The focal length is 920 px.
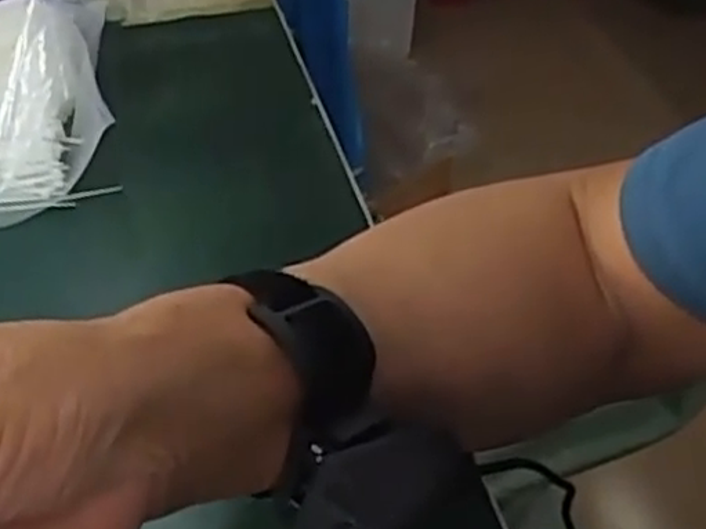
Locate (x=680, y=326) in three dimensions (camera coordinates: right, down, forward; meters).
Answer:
(0.116, 0.021, 0.379)

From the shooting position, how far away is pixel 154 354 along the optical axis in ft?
0.839

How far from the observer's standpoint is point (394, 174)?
4.907 feet

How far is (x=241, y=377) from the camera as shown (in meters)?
0.279

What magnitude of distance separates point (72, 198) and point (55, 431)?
27.4 cm

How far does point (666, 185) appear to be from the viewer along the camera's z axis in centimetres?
35.8

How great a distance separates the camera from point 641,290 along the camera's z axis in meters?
0.375

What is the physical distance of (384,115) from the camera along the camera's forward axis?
1.510 metres

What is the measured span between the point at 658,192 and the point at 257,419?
0.169 metres

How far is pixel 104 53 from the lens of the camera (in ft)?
1.829

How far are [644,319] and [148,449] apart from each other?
0.680ft

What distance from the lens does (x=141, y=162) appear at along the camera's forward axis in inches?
19.02

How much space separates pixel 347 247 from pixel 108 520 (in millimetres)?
146

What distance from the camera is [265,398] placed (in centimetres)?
28.7

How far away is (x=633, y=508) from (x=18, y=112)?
2.291ft

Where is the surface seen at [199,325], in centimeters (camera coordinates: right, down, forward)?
(-4.6, 1.8, 27.6)

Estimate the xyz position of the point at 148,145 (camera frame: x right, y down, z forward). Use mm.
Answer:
(-112, -65, 494)
